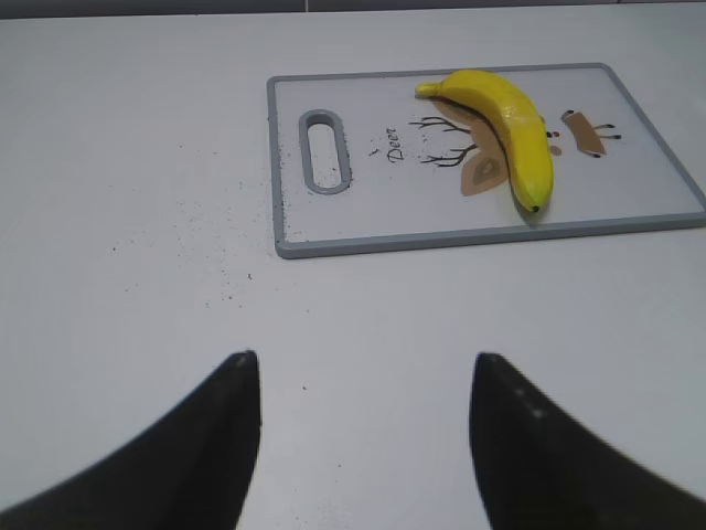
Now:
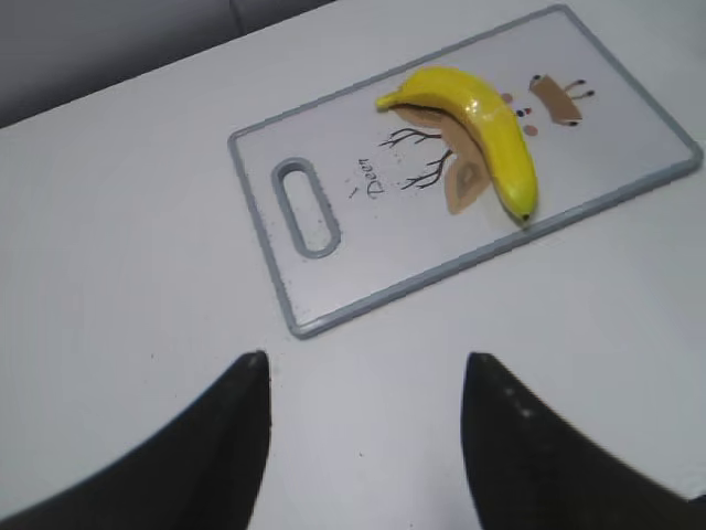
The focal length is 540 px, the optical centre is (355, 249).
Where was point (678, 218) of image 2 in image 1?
[678, 255]
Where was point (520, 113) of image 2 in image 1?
[548, 134]
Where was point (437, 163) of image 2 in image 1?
[460, 152]
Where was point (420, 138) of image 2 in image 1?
[450, 128]
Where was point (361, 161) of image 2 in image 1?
[388, 130]
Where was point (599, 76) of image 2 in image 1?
[628, 127]
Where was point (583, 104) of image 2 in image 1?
[608, 143]
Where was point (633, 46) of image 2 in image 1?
[663, 114]
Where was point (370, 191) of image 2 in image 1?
[390, 155]
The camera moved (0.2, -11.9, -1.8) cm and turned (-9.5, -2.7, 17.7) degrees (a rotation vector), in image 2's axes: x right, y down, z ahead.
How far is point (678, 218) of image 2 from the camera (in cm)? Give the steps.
Match in image 1: (678, 255)
Lens distortion: small
Corrected for the turn = (678, 255) rotated by (9.5, 2.7, -17.7) degrees = (694, 56)
Parallax in y = 56 - 218 = -162 px
Pixels from centre = 56 - 249 = -193 px
Depth = (focal length * move down - pixels from centre * move ahead) / parallax = (540 * (-11.9) - (-193) * (-1.8)) / (-162) = (-6426 - 347.4) / (-162) = -6773.4 / (-162) = 41.8 cm
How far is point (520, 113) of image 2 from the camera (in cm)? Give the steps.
Match in image 1: (548, 134)
Lens distortion: small
Corrected for the turn = (548, 134) rotated by (9.5, 2.7, -17.7) degrees = (527, -29)
Parallax in y = -29 - 113 = -142 px
Pixels from centre = -29 - 249 = -278 px
Depth = (focal length * move down - pixels from centre * move ahead) / parallax = (540 * (-11.9) - (-278) * (-1.8)) / (-142) = (-6426 - 500.4) / (-142) = -6926.4 / (-142) = 48.8 cm
